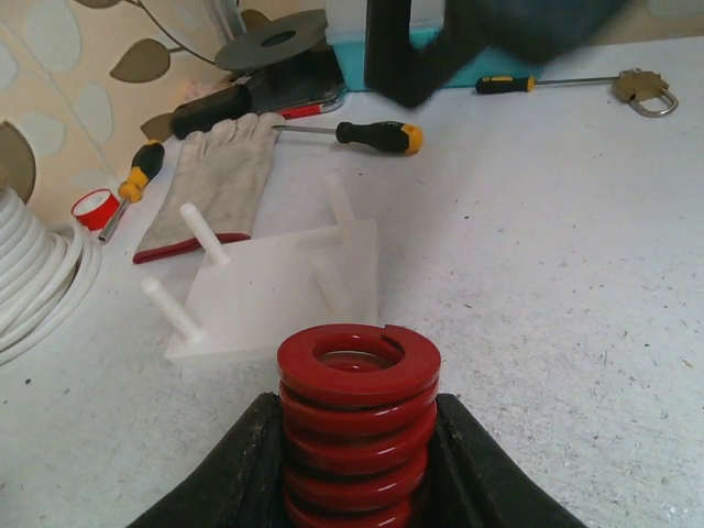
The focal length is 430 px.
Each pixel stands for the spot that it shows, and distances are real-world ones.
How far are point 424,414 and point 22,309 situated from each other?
424 mm

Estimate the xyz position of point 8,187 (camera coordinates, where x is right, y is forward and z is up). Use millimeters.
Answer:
(-320, 386, 75)

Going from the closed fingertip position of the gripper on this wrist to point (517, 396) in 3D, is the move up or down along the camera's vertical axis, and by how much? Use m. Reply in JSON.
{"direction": "down", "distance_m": 0.038}

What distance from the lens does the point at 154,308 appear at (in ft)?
1.238

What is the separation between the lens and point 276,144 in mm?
533

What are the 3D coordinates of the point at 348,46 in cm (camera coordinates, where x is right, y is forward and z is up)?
(-1.3, 51.3, 26.8)

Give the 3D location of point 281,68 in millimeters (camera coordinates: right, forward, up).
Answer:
(-116, 631, 297)

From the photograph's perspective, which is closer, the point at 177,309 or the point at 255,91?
the point at 177,309

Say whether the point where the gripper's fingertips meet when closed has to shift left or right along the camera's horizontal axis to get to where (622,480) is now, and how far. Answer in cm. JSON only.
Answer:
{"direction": "right", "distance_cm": 12.4}

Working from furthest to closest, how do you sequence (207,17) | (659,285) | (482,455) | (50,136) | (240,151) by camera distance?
(207,17), (50,136), (240,151), (659,285), (482,455)

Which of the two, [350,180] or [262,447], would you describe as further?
[350,180]

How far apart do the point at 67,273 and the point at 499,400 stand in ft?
1.314

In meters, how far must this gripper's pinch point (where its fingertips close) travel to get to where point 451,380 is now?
0.175

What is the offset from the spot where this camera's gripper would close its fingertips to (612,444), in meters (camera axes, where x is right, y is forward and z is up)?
(0.125, 0.116, -0.054)

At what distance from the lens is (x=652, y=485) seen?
0.196m

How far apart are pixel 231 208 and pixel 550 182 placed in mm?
294

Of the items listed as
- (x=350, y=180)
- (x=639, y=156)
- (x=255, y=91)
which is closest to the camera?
(x=639, y=156)

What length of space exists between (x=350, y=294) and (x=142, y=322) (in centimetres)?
19.3

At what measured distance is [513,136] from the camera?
1.361ft

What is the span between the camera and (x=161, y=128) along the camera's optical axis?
67.2 cm

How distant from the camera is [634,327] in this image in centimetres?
25.0

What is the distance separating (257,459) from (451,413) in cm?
3.7

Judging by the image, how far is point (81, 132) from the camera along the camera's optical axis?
1.851ft

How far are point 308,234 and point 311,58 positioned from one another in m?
0.388

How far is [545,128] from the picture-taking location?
1.350ft

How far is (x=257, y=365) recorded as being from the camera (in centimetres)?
30.5

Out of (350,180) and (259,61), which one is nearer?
(350,180)
